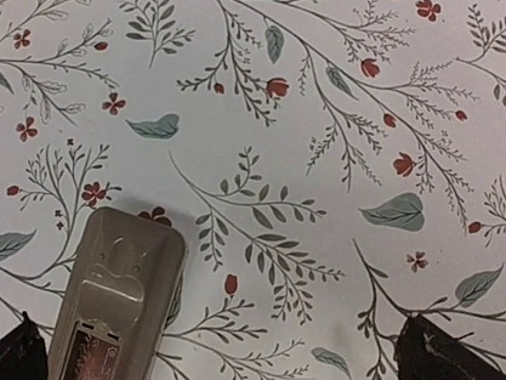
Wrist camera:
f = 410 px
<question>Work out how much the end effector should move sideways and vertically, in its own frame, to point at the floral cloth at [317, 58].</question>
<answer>right by 5.5 cm, up by 3.2 cm</answer>
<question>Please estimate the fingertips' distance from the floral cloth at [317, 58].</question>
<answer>16.4 cm</answer>
